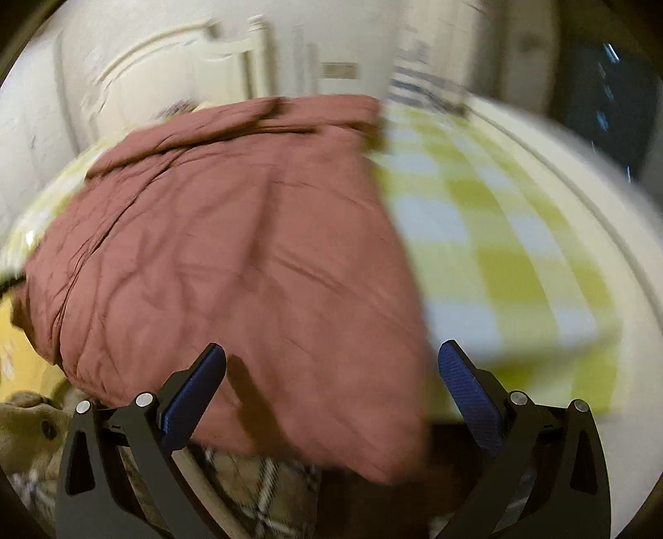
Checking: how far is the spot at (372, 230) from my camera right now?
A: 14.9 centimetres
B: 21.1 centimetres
A
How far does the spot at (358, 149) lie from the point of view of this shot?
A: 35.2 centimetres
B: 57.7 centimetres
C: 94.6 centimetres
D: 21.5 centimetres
D
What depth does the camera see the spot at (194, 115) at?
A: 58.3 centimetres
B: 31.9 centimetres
B
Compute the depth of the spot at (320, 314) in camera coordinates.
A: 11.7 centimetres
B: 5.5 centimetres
A
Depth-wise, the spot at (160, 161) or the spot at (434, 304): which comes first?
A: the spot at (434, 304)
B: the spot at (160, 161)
A
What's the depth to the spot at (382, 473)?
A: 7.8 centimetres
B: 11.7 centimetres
A
